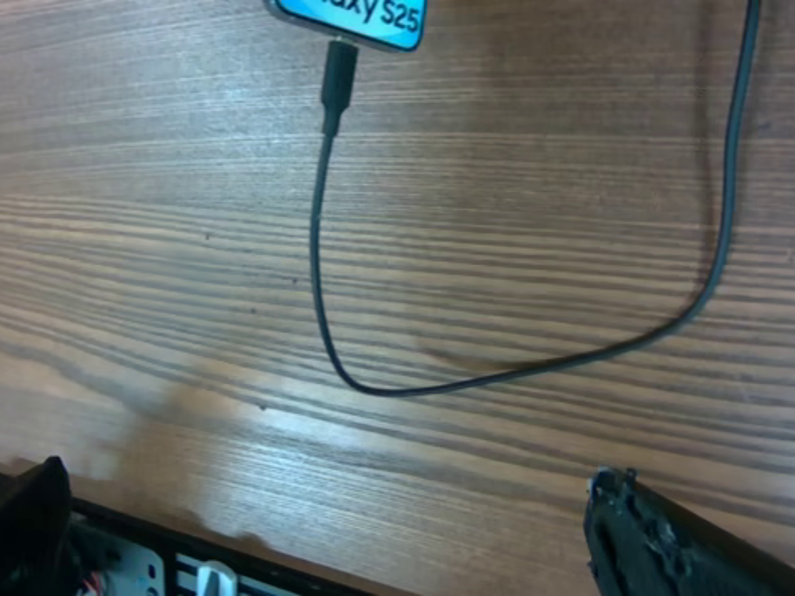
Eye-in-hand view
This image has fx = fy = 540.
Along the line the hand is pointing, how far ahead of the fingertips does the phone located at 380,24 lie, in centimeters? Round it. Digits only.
16

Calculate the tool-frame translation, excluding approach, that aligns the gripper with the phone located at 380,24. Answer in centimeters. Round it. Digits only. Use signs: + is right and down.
(2, -8)

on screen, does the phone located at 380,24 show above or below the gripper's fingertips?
above

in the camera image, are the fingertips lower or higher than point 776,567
higher

